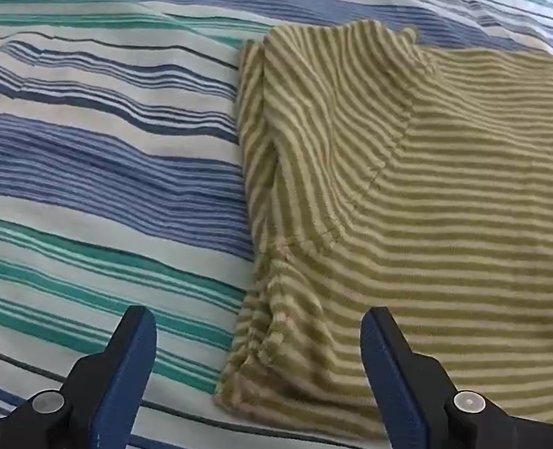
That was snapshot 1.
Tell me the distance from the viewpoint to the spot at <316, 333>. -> 0.166 metres or so.
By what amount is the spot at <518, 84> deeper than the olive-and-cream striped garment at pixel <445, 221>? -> That's about 0.065 metres.
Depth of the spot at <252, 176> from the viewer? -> 0.206 metres, roughly.
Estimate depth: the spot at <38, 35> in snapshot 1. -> It's 0.247 metres away.
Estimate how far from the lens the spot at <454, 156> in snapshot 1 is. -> Depth: 0.228 metres.
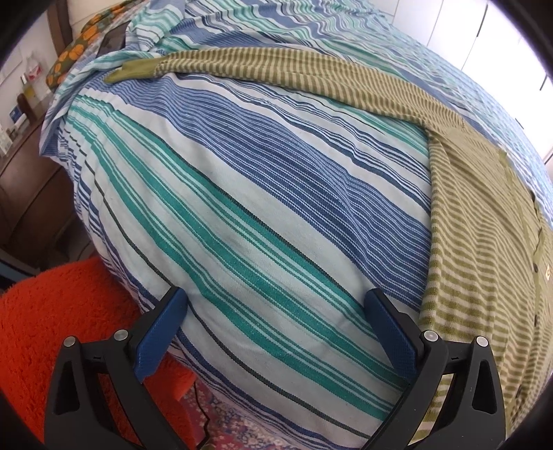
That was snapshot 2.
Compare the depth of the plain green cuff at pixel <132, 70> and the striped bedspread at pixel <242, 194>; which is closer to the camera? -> The striped bedspread sits closer.
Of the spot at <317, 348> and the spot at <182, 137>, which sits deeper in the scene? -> The spot at <182, 137> is further.
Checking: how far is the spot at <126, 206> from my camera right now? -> It's about 0.109 metres away.
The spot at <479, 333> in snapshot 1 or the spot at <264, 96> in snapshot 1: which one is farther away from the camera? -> The spot at <264, 96> in snapshot 1, it's more distant.
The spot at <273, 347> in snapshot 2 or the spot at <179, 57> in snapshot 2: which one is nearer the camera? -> Closer: the spot at <273, 347> in snapshot 2
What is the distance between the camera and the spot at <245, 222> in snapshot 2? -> Approximately 0.104 metres.
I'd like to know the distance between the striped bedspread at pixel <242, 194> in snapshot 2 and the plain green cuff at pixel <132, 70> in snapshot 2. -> The distance is about 0.280 metres.
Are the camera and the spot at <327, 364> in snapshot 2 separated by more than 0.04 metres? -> yes
